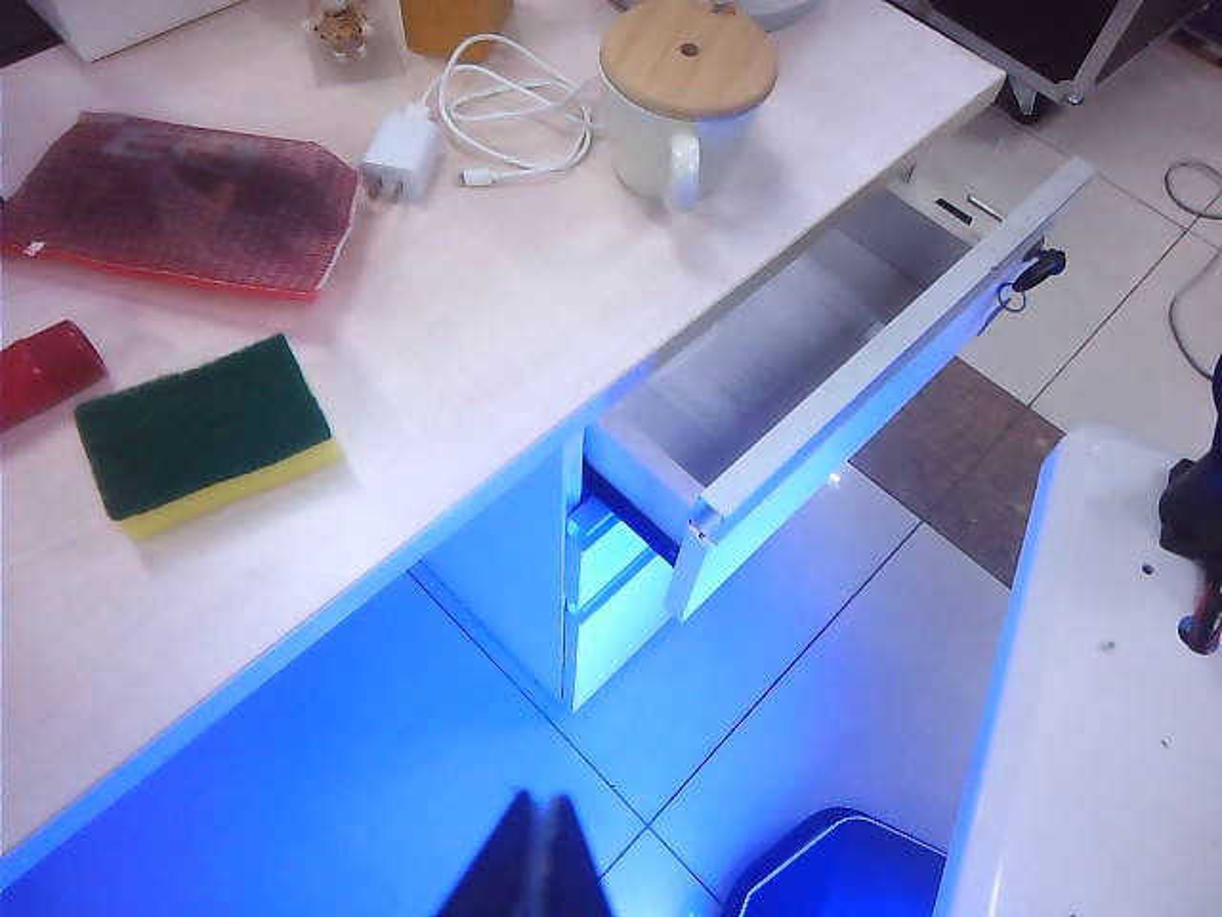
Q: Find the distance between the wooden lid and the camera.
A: ~19.1 inches
